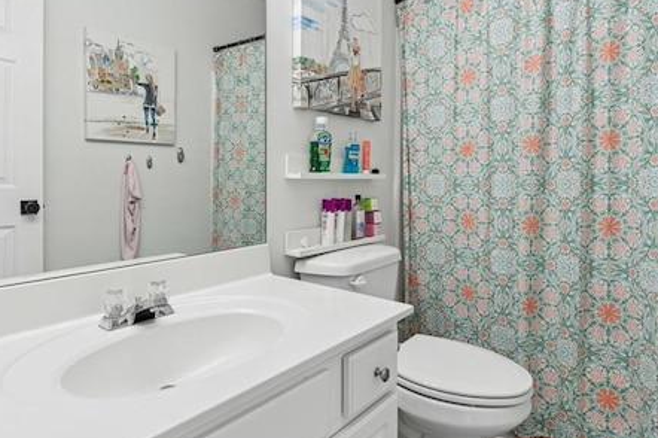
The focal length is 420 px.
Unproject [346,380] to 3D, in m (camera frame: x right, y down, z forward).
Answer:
(0.04, 0.32, 0.89)

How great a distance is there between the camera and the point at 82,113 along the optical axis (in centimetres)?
96

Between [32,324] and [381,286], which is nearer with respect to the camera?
[32,324]

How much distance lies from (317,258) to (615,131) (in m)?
1.16

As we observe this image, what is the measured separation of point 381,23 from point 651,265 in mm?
1409

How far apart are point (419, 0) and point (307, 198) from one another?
1098 mm

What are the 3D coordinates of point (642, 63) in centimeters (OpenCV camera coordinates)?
(108, -54, 137)

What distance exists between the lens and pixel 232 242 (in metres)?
1.31

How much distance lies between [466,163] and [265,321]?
1176 millimetres

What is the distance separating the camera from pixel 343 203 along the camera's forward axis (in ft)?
5.39

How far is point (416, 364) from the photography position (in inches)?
56.9

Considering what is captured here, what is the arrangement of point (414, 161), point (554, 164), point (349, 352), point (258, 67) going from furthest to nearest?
point (414, 161), point (554, 164), point (258, 67), point (349, 352)

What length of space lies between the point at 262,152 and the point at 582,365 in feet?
4.61

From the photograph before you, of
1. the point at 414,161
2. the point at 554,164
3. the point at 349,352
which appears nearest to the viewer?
the point at 349,352

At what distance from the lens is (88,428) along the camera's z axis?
0.58 meters

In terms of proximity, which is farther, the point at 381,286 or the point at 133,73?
the point at 381,286

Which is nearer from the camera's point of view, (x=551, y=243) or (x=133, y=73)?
(x=133, y=73)

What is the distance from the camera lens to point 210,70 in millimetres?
1192

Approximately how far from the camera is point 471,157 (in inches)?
70.4

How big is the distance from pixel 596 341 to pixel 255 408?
1.39m

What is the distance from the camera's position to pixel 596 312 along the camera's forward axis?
1.54m

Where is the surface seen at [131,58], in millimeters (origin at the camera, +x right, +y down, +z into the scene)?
(-477, -392, 1023)

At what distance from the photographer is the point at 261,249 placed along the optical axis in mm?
1375
